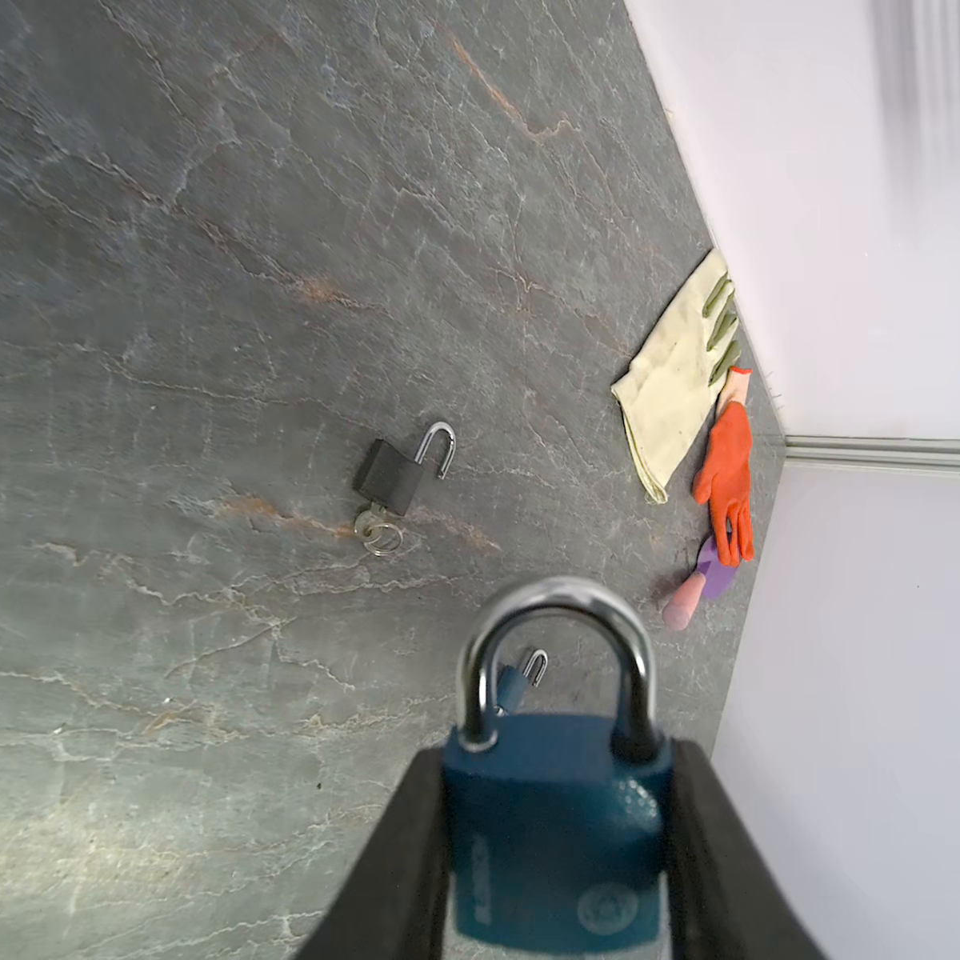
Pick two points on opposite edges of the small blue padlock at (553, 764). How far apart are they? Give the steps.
Real size ≈ 3.5 cm
Endpoints: (443, 764), (671, 764)
Size in the image = 671 - 443 = 228 px
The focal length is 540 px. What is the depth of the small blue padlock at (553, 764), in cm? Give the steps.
Depth = focal length · real size / size in the image = 540 · 3.5 / 228 = 8.3 cm
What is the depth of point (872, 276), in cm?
60.2
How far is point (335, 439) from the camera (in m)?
0.272
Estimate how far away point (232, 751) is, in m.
0.244
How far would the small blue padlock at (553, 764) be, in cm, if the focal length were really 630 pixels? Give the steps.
Depth = focal length · real size / size in the image = 630 · 3.5 / 228 = 9.7 cm
